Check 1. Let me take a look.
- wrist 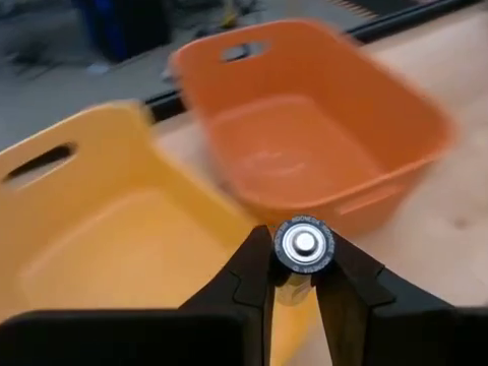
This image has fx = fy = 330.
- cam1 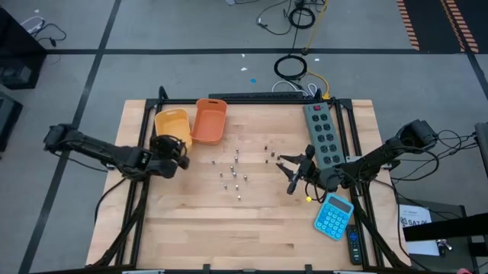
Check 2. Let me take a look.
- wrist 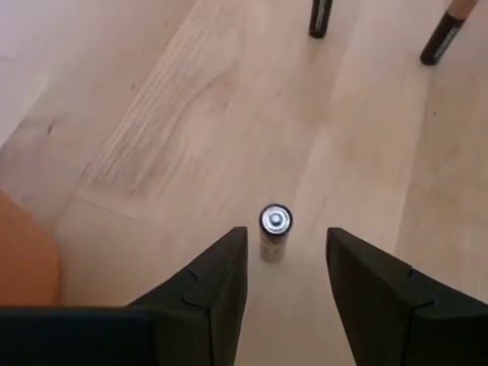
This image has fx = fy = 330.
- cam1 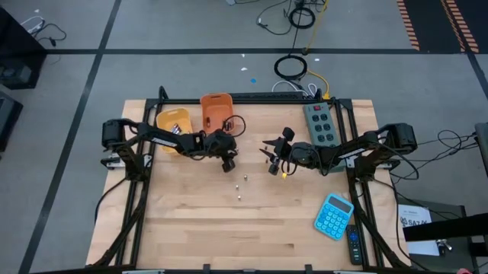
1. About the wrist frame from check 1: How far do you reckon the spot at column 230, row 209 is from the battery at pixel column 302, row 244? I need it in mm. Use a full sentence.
As the crow flies, the spot at column 230, row 209 to the battery at pixel column 302, row 244 is 134 mm.
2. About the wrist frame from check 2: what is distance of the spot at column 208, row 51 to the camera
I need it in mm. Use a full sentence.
From the lens, the spot at column 208, row 51 is about 181 mm away.
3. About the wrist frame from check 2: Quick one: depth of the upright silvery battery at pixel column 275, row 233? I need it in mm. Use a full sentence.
The picture puts the upright silvery battery at pixel column 275, row 233 at a depth of 96 mm.
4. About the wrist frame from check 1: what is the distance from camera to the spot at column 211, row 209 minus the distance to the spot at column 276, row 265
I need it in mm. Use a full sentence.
The camera's distance to the spot at column 211, row 209 is greater than its distance to the spot at column 276, row 265 by 144 mm.
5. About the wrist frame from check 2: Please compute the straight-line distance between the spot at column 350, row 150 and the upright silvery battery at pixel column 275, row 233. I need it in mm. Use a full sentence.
distance from the spot at column 350, row 150 to the upright silvery battery at pixel column 275, row 233 is roughly 75 mm
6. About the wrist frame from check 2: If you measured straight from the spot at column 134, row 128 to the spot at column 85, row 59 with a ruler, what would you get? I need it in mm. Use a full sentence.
Going straight from the spot at column 134, row 128 to the spot at column 85, row 59 covers 56 mm.
